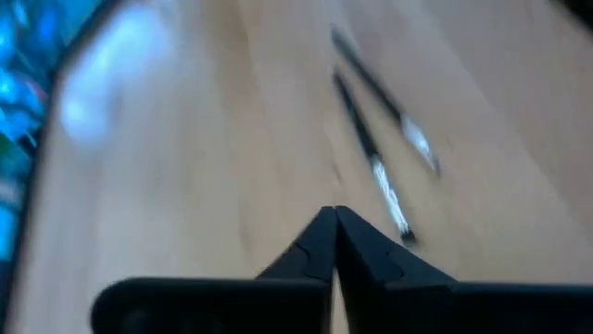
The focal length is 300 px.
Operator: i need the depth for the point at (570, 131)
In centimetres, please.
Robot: 14.0 cm
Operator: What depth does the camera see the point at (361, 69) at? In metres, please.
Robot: 0.214 m
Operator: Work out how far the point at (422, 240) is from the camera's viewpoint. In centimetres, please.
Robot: 16.0 cm
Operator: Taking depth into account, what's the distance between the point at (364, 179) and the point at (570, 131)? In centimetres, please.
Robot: 10.2 cm
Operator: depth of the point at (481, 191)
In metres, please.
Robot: 0.152 m
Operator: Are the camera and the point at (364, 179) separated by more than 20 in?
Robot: no
